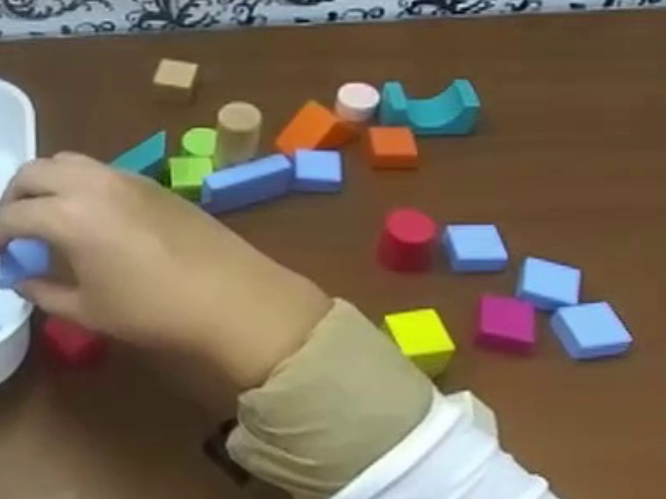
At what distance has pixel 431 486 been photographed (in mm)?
396

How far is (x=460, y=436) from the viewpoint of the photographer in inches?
16.16

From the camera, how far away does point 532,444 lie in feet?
1.87

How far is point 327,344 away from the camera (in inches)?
15.67

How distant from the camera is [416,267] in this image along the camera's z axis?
641 mm

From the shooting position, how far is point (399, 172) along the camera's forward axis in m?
0.70

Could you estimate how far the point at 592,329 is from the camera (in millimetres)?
608

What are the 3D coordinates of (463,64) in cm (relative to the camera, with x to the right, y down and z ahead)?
(10.0, -15.2, 80.4)

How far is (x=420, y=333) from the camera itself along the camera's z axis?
56.3cm

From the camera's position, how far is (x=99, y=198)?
40.9 cm
